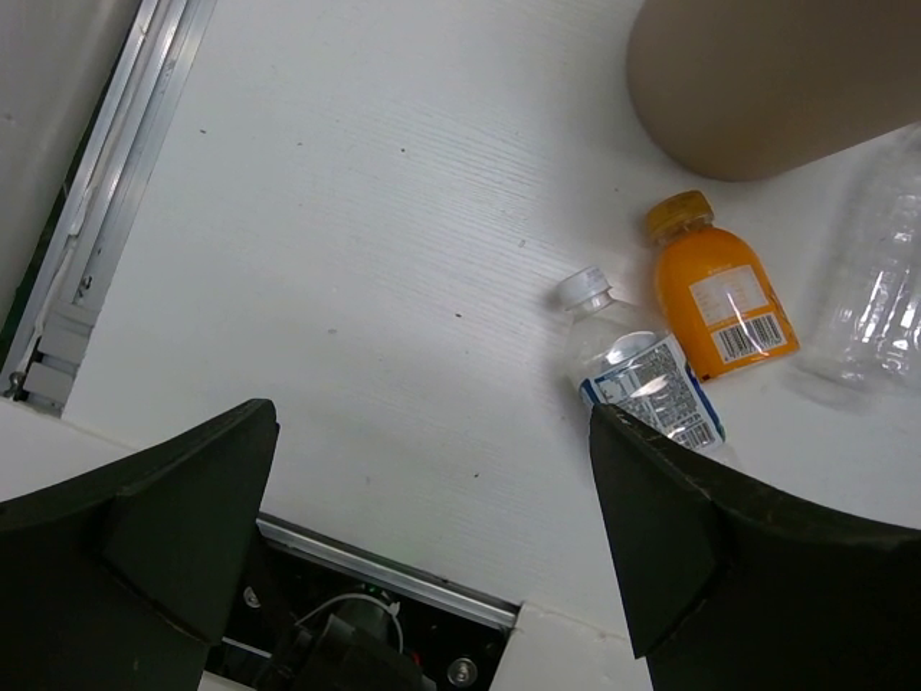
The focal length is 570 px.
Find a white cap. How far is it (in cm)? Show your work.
Location: (590, 281)
Endpoints: (558, 298), (603, 275)
Size in pixels = √((603 − 558)² + (298 − 275)²) = 51 px
True size ≈ 3.0 cm
Distance = focal length × true size ÷ size in pixels = 570 × 3.0 ÷ 51 = 33.5 cm
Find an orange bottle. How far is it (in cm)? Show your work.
Location: (721, 305)
Endpoints: (669, 198), (749, 364)
Size in pixels = √((749 − 669)² + (364 − 198)²) = 184 px
True size ≈ 11.4 cm
Distance = focal length × true size ÷ size in pixels = 570 × 11.4 ÷ 184 = 35.3 cm
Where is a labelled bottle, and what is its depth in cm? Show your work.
Location: (625, 360)
Endpoints: (586, 401), (676, 339)
Size in pixels = √((676 − 586)² + (401 − 339)²) = 109 px
True size ≈ 6.3 cm
Distance = focal length × true size ÷ size in pixels = 570 × 6.3 ÷ 109 = 32.9 cm
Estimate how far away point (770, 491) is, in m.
0.087
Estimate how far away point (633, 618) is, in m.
0.113
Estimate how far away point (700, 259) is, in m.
0.334
